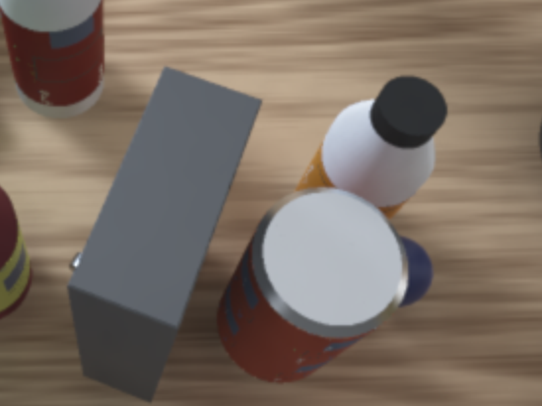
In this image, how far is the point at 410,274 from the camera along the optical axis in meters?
0.423

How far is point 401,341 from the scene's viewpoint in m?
0.449

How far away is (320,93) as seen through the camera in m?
0.501

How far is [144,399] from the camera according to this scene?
0.401 m

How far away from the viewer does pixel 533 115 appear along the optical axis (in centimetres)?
52.5
